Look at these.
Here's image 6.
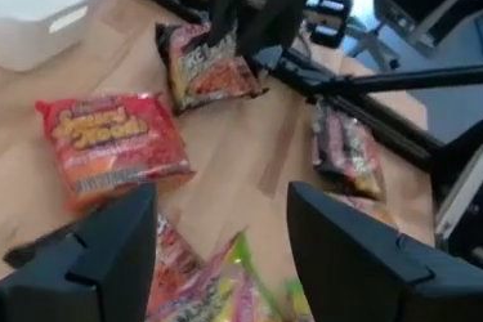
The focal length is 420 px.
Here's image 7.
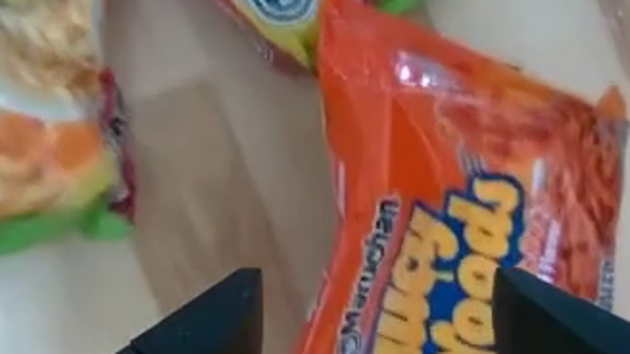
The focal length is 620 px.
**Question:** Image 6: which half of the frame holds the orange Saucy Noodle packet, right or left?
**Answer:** Left.

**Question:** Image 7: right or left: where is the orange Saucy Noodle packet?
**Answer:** Right.

